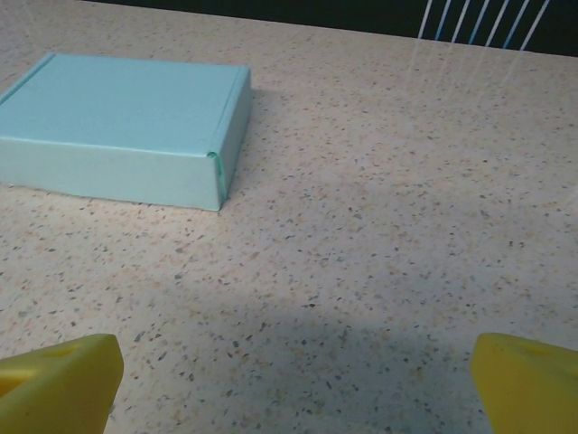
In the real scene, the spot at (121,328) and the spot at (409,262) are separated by 16 centimetres, point to point.
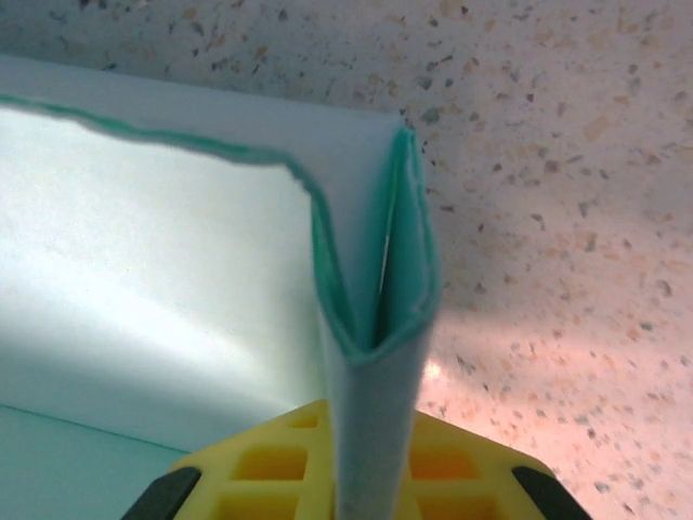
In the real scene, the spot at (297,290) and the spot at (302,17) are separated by 6 centimetres, point to point.
